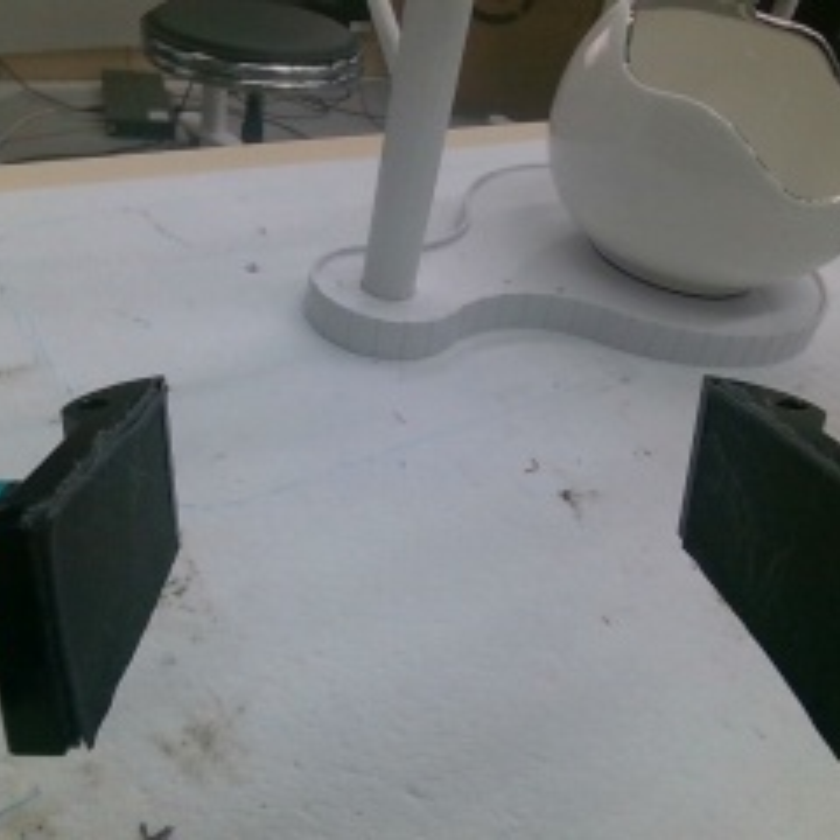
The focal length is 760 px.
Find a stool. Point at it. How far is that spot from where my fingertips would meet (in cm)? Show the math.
Where the fingertips would meet: at (429, 470), depth ≈ 11.4 cm
Stool: at (253, 47), depth ≈ 99.5 cm
Forward = object depth - fingertip depth = 99.5 - 11.4 = 88.1 cm
Right of the fingertips ≈ -15.5 cm
Down from the fingertips ≈ -49.8 cm
Total distance = sqrt(forward^2 + right^2 + down^2) = sqrt(88.1^2 + (-15.5)^2 + (-49.8)^2) = 102.4 cm
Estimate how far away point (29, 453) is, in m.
0.211
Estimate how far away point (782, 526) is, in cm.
8.6
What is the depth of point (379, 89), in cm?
267.7
